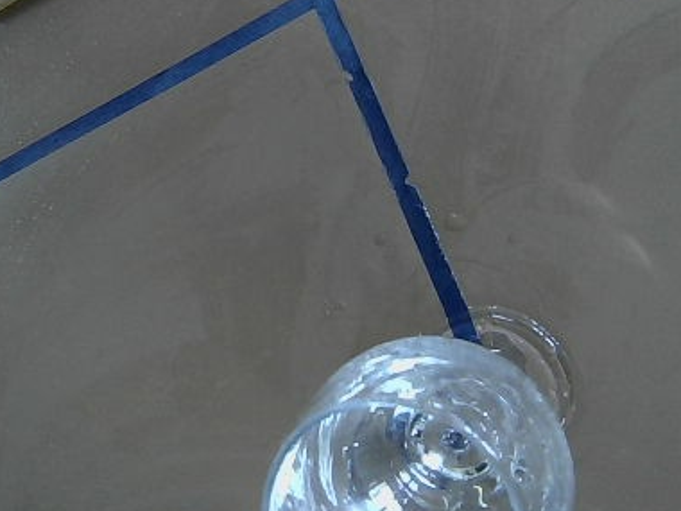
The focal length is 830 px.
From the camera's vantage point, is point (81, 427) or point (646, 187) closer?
point (646, 187)

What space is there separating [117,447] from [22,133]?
0.182 meters

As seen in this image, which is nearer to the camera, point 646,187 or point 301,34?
point 646,187

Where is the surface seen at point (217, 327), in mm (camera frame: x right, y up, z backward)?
(-63, -36, -421)

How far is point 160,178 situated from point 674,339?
10.00 inches

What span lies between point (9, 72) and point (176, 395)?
0.679 ft

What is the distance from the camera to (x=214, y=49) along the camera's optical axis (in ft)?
1.375

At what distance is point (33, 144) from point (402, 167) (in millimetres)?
212

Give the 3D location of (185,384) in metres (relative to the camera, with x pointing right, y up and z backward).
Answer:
(-0.080, -0.066, -0.427)

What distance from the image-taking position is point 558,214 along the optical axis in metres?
0.373

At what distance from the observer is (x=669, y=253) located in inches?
14.20

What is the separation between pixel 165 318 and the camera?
0.429 metres

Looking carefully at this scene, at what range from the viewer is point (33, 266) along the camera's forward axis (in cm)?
45.3

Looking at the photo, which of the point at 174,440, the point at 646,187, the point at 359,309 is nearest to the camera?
the point at 646,187

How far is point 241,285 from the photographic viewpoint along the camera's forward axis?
0.417m

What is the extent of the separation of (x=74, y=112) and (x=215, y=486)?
21.4cm

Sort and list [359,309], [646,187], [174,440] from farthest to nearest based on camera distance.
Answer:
[174,440]
[359,309]
[646,187]

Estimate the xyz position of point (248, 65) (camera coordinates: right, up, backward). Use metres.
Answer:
(-0.047, 0.096, -0.414)

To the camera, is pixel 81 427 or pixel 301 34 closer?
pixel 301 34

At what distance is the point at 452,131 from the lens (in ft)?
1.264

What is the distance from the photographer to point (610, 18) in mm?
365

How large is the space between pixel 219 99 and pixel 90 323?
140mm

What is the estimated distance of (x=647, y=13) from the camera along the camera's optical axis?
36.0 centimetres
